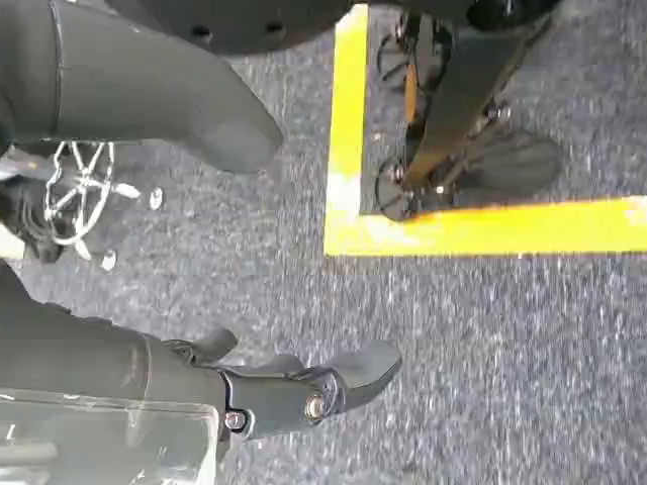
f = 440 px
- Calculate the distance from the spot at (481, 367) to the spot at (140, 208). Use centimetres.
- About 78.1 cm.
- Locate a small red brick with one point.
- I'd need a view that shows the small red brick, and this one doesn't.
